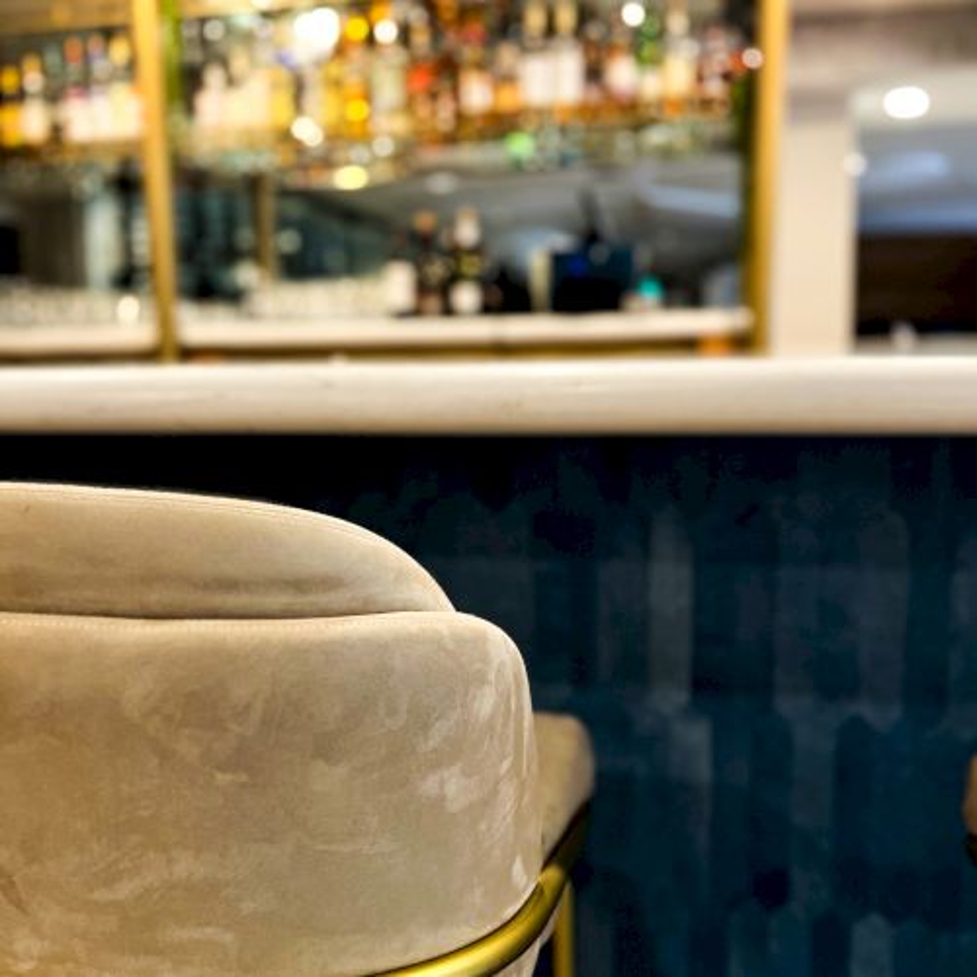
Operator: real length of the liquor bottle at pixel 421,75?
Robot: 0.30 m
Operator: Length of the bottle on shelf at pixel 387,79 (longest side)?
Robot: 0.29 m
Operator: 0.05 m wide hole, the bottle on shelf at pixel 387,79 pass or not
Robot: no
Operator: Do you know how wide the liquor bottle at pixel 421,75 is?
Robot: 0.07 m
